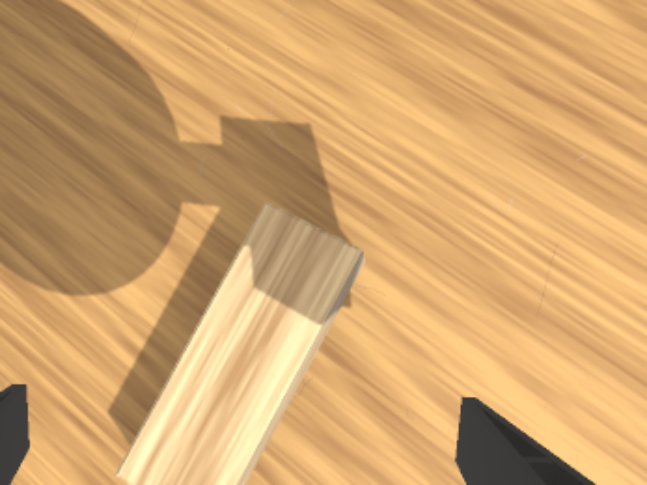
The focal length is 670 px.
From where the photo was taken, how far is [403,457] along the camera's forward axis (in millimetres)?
219

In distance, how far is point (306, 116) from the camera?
0.796ft

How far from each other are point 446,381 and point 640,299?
0.209 ft

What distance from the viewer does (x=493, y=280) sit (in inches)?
8.90

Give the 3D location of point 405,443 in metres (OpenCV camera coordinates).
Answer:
(0.026, 0.064, 0.219)

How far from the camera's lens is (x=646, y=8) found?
23.7cm

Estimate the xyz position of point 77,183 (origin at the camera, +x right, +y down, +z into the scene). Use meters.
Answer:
(-0.094, -0.022, 0.247)

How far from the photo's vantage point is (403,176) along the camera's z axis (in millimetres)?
235

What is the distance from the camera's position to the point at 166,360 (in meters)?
0.231

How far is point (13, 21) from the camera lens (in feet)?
0.862

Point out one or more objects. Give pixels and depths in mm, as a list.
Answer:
- block (241, 368): 203 mm

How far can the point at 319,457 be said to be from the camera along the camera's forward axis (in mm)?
221
